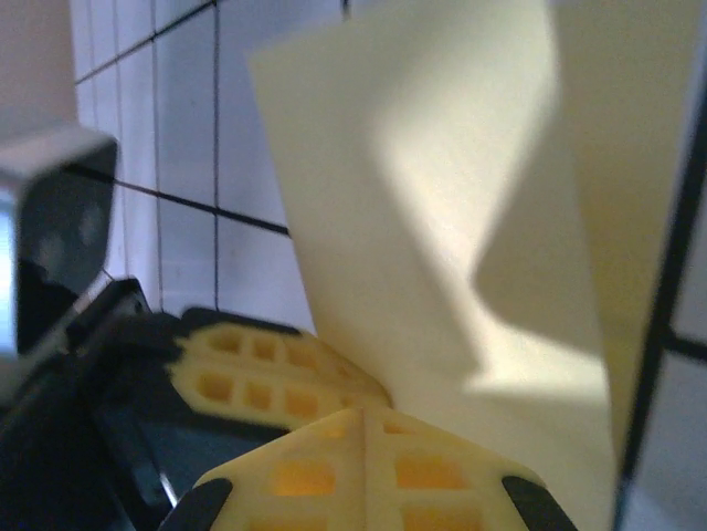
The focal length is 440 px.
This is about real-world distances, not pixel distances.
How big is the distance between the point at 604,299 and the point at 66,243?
11.7 cm

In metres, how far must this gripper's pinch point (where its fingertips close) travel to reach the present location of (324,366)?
0.04

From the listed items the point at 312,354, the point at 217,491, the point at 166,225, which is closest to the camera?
the point at 217,491

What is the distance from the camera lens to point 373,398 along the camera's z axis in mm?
129

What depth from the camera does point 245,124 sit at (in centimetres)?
19.4

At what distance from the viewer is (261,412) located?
114 millimetres

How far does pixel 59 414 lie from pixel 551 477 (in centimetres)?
11.6

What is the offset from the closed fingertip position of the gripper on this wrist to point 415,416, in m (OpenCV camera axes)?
(0.016, 0.008, 0.034)

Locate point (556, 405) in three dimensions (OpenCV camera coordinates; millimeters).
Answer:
(44, 30, 95)

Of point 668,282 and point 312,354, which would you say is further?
point 312,354

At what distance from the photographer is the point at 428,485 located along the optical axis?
0.238 feet

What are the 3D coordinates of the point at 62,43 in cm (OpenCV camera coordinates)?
(-36.2, -28.1, 53.7)

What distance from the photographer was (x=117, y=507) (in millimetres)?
117

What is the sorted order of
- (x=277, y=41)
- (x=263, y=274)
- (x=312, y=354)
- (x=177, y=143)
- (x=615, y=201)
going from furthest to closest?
(x=177, y=143)
(x=263, y=274)
(x=277, y=41)
(x=312, y=354)
(x=615, y=201)

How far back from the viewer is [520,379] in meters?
0.10

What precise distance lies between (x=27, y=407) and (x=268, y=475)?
79mm

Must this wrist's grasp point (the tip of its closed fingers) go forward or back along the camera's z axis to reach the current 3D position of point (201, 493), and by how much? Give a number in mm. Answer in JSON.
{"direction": "back", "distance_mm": 32}

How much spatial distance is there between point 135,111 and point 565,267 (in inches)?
13.30

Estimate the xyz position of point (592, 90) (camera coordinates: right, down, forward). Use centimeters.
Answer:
(4.6, -3.5, 8.4)

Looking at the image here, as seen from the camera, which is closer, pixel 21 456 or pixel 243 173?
pixel 21 456

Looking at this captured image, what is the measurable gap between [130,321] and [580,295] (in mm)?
122

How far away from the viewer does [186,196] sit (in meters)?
0.26

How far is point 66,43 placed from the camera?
52.4 cm

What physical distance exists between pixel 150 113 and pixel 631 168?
30.2 centimetres

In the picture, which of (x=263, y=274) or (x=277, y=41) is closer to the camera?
(x=277, y=41)

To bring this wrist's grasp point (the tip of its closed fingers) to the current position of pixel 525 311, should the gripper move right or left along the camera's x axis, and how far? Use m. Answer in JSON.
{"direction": "right", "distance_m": 0.036}

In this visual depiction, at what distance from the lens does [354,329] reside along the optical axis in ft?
0.45
